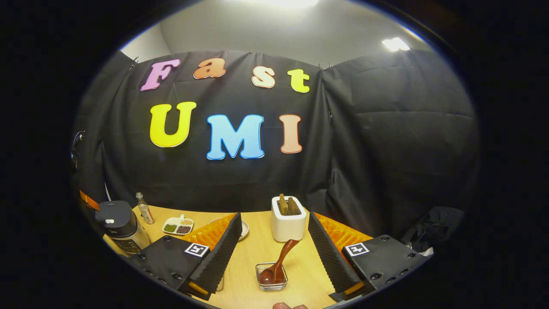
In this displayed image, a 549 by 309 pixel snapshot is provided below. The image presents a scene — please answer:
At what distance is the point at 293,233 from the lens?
47.2 cm

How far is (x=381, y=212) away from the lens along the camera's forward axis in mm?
620

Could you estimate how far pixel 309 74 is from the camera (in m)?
1.001

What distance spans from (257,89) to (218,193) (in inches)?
33.31

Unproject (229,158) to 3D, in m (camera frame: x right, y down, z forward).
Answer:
(-0.277, 0.005, 0.834)

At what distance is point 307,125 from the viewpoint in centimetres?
103.2

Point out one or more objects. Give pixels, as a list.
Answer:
- clear chopstick holder (271, 279)

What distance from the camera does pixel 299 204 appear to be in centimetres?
57.4

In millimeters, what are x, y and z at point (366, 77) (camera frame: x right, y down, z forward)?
(685, -673, 668)

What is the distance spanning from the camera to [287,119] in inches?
37.74

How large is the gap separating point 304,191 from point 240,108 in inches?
33.39

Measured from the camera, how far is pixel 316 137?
3.461ft

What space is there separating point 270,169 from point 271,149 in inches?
6.14

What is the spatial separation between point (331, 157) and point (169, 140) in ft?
3.987

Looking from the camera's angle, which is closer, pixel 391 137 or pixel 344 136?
pixel 391 137

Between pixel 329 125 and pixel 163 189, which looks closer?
pixel 163 189

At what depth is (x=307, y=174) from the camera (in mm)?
1057

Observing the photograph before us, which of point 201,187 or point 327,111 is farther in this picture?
point 327,111
